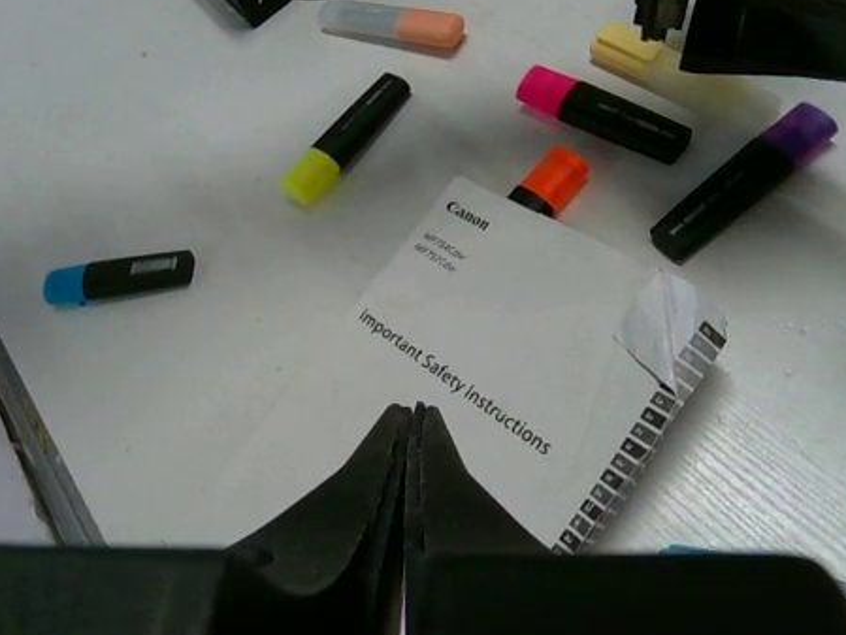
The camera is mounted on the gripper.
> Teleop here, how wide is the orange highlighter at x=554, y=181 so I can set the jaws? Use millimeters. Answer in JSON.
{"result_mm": 26}
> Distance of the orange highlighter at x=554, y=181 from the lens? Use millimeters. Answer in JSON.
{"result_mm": 403}
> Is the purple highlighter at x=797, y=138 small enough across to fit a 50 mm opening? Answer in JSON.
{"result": true}
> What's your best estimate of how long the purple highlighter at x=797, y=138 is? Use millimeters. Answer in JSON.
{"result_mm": 107}
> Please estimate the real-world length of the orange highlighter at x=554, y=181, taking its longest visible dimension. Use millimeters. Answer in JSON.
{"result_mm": 40}
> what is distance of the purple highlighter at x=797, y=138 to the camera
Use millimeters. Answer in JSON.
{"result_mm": 369}
